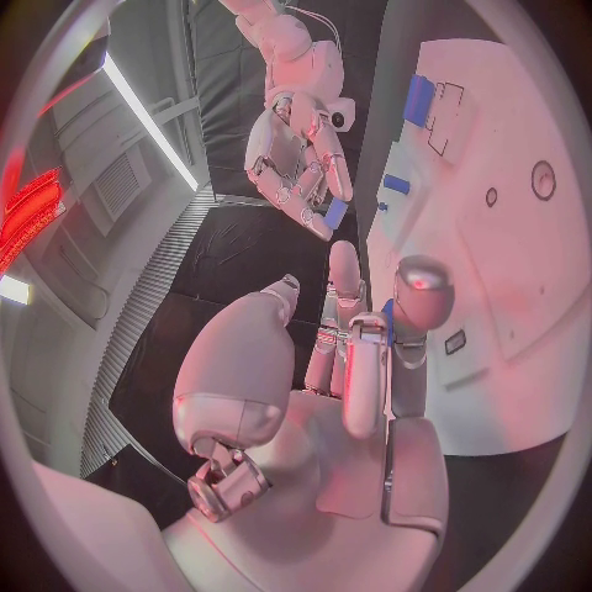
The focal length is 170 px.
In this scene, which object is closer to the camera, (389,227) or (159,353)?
(389,227)

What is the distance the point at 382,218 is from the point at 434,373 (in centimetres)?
26.2

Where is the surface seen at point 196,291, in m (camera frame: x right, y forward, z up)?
(-0.667, 0.984, 0.025)

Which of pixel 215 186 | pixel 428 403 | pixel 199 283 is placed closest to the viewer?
pixel 428 403

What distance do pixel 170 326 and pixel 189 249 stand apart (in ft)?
1.782

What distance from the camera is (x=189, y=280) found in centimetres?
103.5

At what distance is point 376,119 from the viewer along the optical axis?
0.379 metres

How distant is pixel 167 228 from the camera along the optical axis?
4.508ft

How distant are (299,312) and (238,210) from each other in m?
0.933

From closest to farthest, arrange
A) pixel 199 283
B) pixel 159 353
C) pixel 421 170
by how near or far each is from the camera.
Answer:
pixel 421 170
pixel 159 353
pixel 199 283

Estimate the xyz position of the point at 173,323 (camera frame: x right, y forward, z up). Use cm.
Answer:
(-79.4, 88.8, -13.9)

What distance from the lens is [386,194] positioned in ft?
0.934

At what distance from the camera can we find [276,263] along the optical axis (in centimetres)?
101.6

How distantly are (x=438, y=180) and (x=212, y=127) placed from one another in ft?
4.463

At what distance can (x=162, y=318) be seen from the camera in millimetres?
909

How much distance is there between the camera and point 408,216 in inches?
7.92

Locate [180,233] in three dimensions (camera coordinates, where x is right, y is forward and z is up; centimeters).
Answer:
(-108.4, 128.6, 46.4)

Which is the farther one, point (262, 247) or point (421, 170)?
point (262, 247)

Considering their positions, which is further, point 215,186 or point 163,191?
point 163,191

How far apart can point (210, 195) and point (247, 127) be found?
0.860 meters

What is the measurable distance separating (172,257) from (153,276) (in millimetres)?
216

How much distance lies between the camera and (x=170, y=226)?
1382 millimetres

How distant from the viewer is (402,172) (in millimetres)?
217
